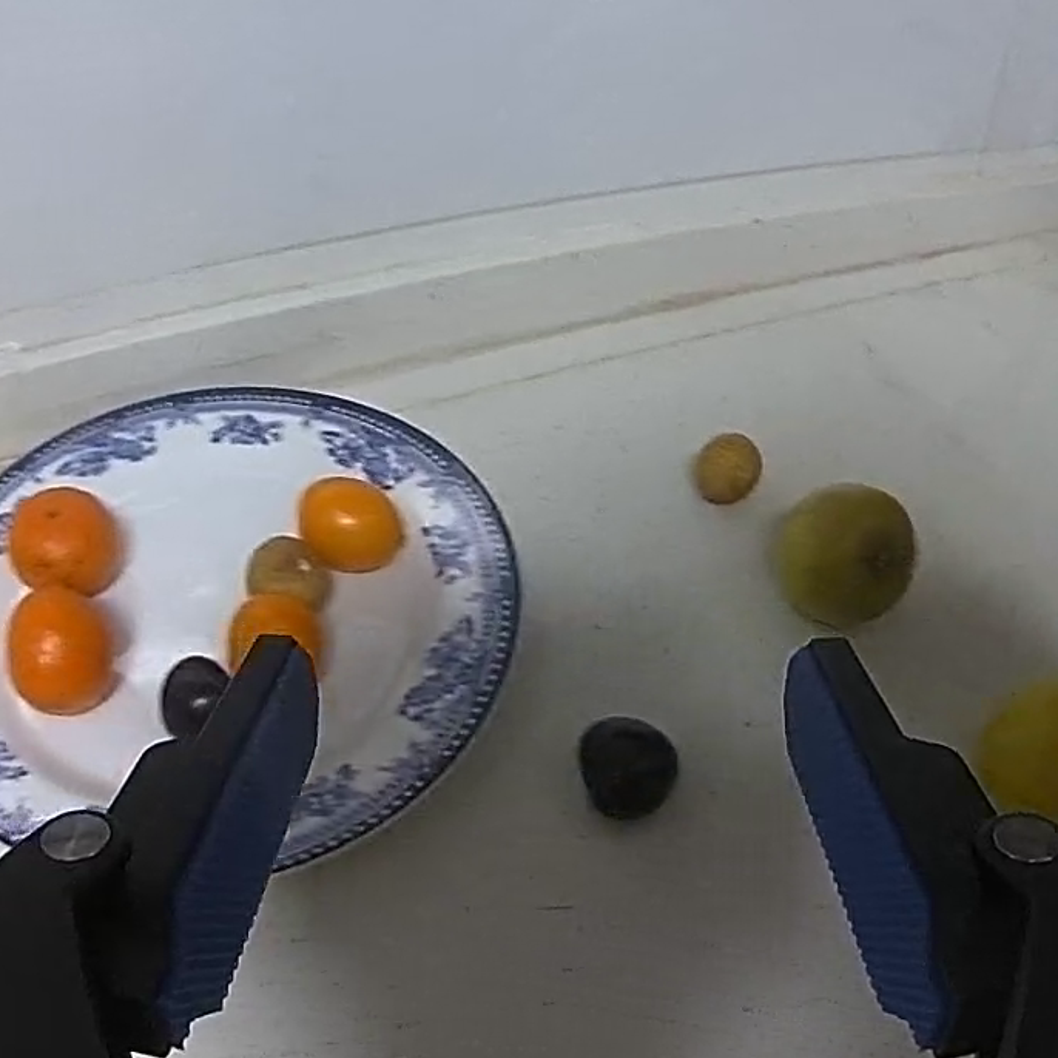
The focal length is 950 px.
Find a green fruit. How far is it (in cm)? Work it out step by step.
Position in the image: (844, 554)
Endpoints: (777, 584), (912, 526)
Size in the image = √((912 − 777)² + (584 − 526)²) = 147 px
Real size ≈ 4.9 cm
Depth = focal length × real size / size in the image = 950 × 4.9 / 147 = 31.7 cm
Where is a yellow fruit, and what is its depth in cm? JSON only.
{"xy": [1052, 750], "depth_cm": 22.8}
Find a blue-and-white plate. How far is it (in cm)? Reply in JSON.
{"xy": [463, 677], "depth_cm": 27.7}
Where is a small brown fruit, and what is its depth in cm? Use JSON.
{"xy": [728, 469], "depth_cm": 35.2}
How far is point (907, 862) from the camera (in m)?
0.073
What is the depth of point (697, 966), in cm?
21.6
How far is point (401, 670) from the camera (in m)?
0.284
